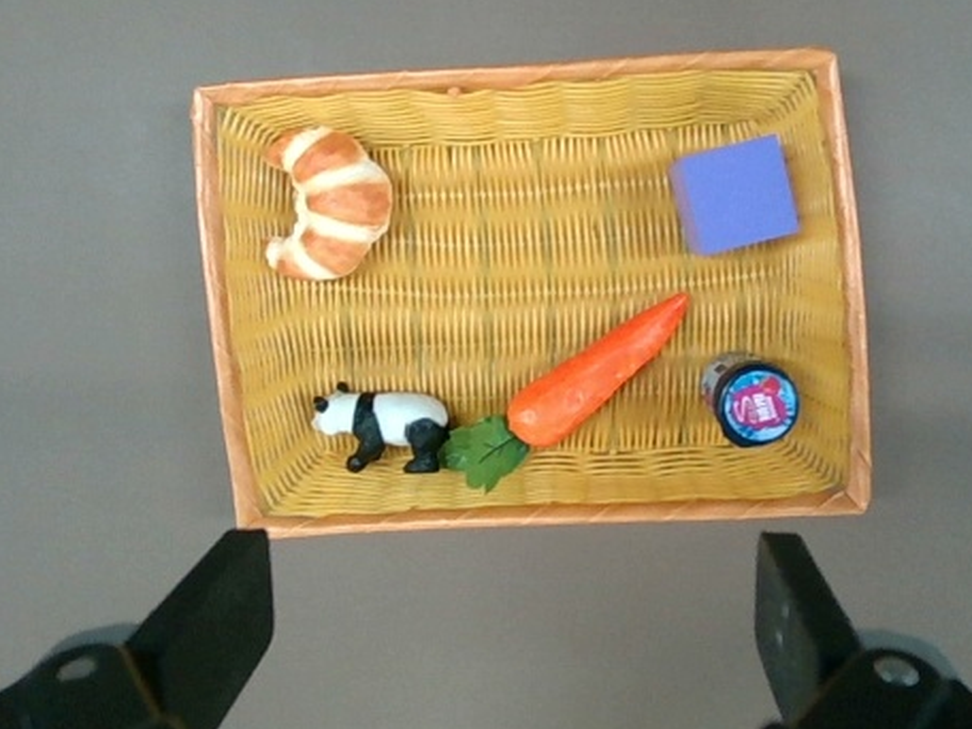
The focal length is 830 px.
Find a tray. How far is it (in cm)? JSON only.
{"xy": [538, 497], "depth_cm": 52.0}
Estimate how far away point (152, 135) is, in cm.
57.0
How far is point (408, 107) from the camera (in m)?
0.524
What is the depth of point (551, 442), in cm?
53.2
